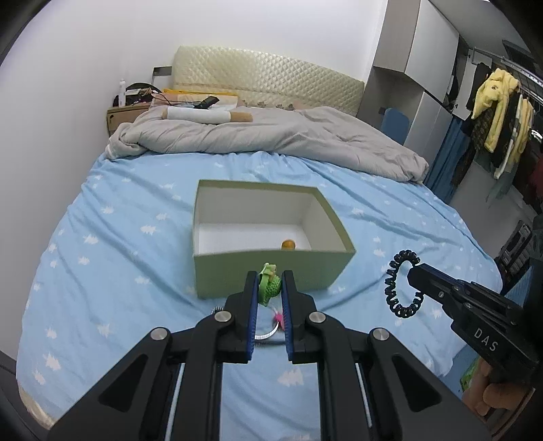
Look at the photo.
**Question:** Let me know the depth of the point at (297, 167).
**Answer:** around 28.5 inches

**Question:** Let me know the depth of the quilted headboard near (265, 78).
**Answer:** around 56.1 inches

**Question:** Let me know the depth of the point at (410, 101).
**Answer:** around 56.1 inches

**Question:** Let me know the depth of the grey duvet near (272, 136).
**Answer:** around 29.1 inches

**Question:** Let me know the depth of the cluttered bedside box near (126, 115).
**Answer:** around 42.5 inches

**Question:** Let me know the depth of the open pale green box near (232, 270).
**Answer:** around 10.6 inches

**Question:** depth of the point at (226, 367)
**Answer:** around 8.8 inches

